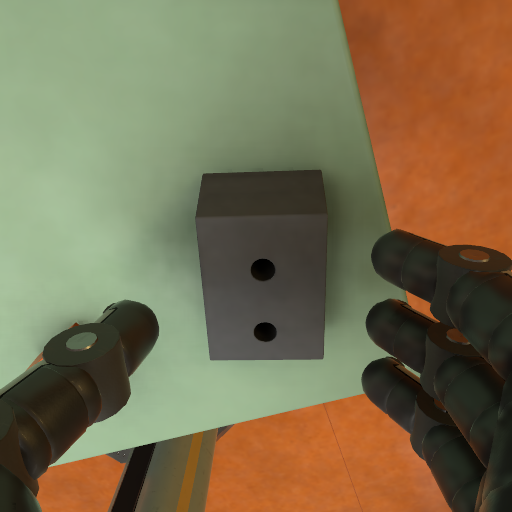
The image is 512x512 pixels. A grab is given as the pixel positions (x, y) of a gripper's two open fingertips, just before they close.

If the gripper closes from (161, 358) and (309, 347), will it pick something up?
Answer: No

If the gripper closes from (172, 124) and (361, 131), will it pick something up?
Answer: No

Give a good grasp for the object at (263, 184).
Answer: [[183, 265], [349, 260]]

